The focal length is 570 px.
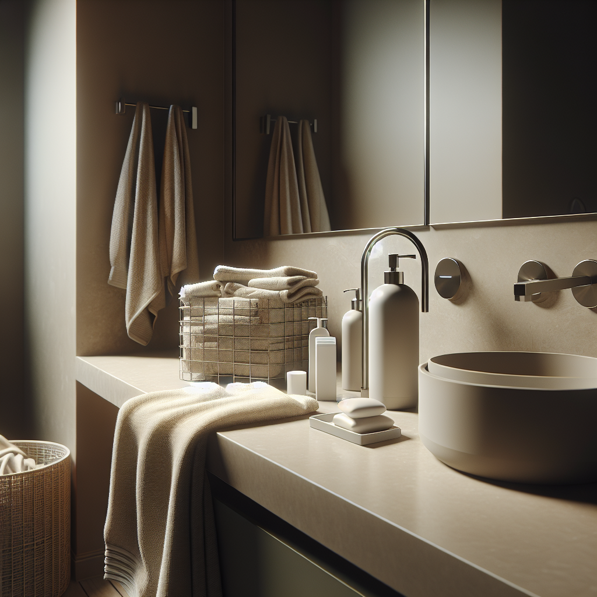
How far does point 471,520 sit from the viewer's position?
570mm

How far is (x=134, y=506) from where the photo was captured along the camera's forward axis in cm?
104

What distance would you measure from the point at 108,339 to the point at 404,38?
125cm

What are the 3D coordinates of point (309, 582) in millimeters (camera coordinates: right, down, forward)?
(14, 357, 714)

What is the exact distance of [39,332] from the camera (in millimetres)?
2229

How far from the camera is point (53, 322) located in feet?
6.69

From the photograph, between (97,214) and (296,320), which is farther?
(97,214)

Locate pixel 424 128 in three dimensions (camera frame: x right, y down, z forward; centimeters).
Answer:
(27, -36, 121)

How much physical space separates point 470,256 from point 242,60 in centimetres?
118

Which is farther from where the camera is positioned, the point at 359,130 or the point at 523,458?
the point at 359,130

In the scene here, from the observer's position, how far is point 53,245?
2027 millimetres

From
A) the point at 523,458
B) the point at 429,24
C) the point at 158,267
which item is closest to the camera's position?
the point at 523,458

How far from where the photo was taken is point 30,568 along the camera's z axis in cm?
169

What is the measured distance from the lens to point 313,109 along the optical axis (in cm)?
156

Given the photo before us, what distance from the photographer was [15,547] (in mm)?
1660

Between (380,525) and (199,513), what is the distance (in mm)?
386

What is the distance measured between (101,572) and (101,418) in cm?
54

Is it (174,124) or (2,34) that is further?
(2,34)

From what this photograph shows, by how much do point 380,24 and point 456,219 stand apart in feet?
1.74

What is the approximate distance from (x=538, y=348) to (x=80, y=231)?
1389 mm

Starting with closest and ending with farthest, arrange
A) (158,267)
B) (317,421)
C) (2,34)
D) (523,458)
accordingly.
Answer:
(523,458) → (317,421) → (158,267) → (2,34)

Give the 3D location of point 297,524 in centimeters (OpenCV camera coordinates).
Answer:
(0, 27, 69)

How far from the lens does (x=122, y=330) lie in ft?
6.11
